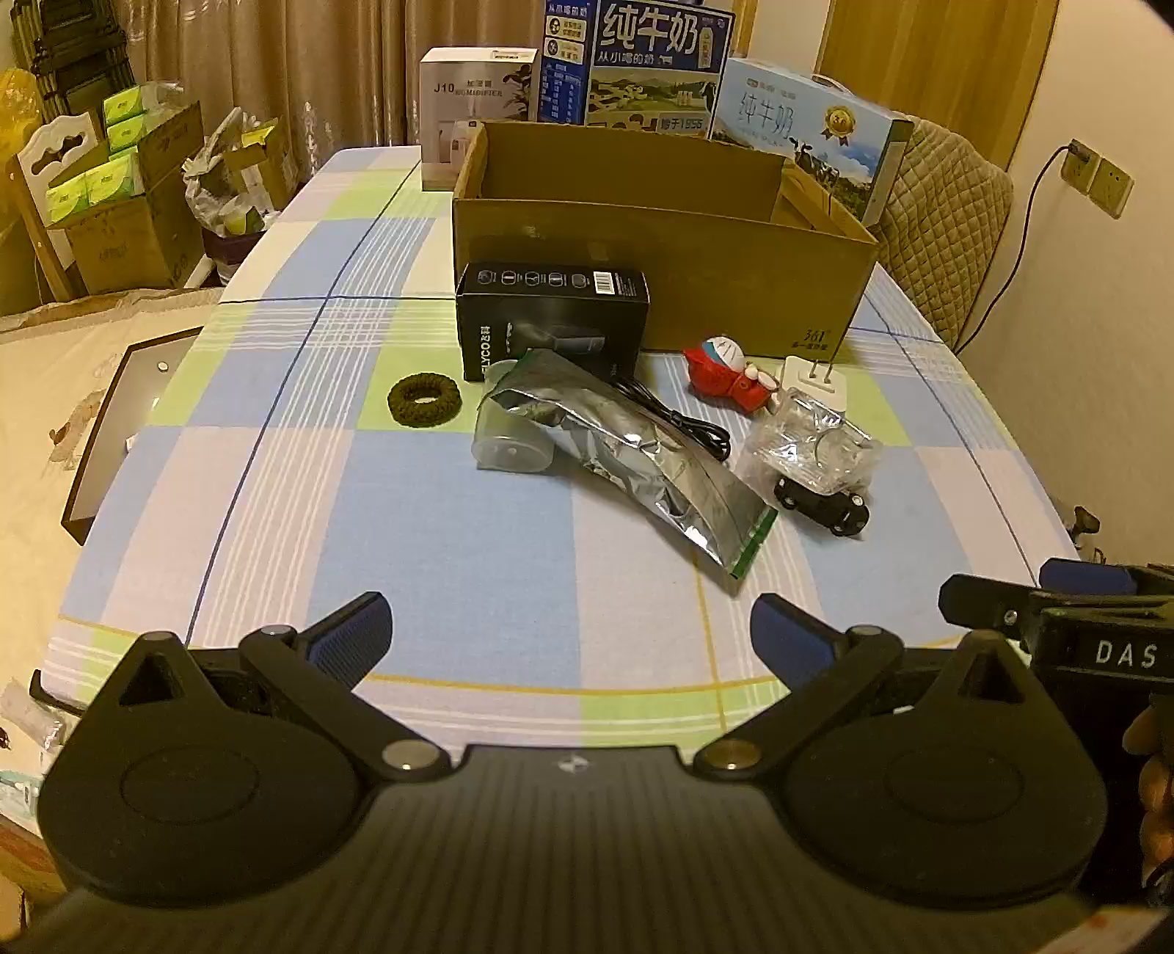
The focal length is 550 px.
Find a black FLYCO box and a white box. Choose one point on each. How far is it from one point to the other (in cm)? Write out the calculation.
Black FLYCO box: at (588, 316), depth ≈ 36.0 cm
White box: at (467, 84), depth ≈ 51.5 cm
Gap in the image plane ≈ 36.5 cm
Depth gap = 51.5 - 36.0 = 15.5 cm
Straight-line distance = √(gap in the image plane² + depth gap²) = √(36.5² + 15.5²) = 39.7 cm
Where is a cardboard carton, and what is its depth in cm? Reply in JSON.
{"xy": [739, 246], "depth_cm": 36.7}
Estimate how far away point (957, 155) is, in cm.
69.7
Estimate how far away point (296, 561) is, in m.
0.286
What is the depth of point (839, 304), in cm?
41.0
